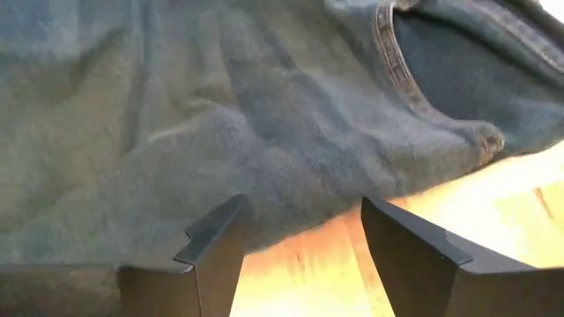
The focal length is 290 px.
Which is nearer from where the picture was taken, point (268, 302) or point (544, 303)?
point (544, 303)

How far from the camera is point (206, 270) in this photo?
0.062m

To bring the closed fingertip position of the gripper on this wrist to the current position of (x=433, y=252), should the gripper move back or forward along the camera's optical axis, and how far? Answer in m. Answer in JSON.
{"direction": "back", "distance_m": 0.044}

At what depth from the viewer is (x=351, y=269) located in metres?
0.167

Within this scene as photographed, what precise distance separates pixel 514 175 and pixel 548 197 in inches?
0.87

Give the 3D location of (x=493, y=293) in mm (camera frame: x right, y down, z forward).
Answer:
(37, 23, 49)

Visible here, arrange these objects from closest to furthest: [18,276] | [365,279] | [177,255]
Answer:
[18,276] < [177,255] < [365,279]

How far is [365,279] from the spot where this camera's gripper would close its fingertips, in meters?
0.084

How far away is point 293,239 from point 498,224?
0.397 ft

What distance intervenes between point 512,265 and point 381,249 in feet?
0.120

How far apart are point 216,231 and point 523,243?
18.3 centimetres

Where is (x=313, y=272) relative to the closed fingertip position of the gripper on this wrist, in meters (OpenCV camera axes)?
(0.007, 0.047, 0.059)

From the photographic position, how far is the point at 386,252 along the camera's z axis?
87 mm

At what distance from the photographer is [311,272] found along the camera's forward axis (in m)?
0.168

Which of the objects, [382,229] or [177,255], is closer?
[177,255]

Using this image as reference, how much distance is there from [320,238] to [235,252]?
0.312 ft

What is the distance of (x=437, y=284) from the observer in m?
0.064

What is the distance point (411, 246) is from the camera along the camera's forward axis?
0.240 feet

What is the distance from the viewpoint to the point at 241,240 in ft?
0.313

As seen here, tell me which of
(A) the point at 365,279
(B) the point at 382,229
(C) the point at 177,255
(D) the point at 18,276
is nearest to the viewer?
(D) the point at 18,276

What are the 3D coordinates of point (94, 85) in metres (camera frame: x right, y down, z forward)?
(-0.110, -0.044, 0.165)

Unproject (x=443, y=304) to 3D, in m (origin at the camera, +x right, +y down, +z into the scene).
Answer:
(0.035, 0.031, 0.062)

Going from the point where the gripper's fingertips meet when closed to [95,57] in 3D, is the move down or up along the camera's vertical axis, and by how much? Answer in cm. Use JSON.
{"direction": "up", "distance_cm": 8.0}

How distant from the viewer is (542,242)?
0.535 feet

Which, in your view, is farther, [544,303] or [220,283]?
[220,283]

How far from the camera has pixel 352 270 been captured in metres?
0.167

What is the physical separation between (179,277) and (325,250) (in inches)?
5.21
